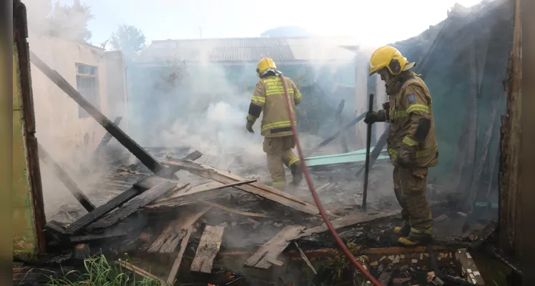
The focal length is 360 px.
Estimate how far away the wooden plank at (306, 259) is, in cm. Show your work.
Edge pixels: (293, 241), (315, 274)
Physical size ~ 39.7 cm
Size in the image = sqrt((315 - 293)**2 + (274 - 241)**2) = 40 px
Distance = focal length * physical size / size in the image = 360 * 39.7 / 40 = 357.3 cm
